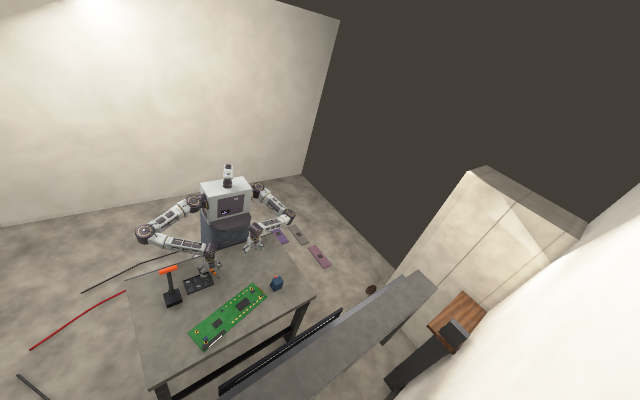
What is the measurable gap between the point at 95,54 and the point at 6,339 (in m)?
2.315

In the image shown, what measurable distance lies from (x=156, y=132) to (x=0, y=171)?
126.4 centimetres

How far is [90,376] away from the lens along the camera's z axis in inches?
71.86

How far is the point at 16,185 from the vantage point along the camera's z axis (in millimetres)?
2360

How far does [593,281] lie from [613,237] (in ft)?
1.299

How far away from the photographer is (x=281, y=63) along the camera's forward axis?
314.8 cm

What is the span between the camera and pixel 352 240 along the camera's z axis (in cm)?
364.3

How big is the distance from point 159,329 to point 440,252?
7.041 ft

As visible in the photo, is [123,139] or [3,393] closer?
[3,393]

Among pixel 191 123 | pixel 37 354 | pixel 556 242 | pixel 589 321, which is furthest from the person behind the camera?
pixel 191 123

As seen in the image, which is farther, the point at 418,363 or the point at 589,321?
the point at 418,363

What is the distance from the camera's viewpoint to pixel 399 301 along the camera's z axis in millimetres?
1415

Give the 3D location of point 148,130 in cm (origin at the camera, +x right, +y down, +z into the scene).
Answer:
(-185.5, -75.2, 273.0)

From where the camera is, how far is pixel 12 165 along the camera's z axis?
7.408 feet

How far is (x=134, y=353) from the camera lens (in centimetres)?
199.3

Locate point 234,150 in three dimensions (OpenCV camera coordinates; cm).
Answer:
(-119.2, -69.0, 351.9)

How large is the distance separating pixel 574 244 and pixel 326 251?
2.368m

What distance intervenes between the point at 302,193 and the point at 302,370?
10.805 feet

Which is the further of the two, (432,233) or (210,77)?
(210,77)

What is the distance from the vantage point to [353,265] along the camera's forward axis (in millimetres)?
3282

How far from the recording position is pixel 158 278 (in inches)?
67.42

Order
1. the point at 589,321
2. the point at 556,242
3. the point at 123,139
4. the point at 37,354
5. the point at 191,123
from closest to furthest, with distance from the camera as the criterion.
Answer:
the point at 589,321 → the point at 556,242 → the point at 37,354 → the point at 123,139 → the point at 191,123

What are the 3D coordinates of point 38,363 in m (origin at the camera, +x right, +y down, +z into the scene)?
(-2.016, 1.171, 1.808)
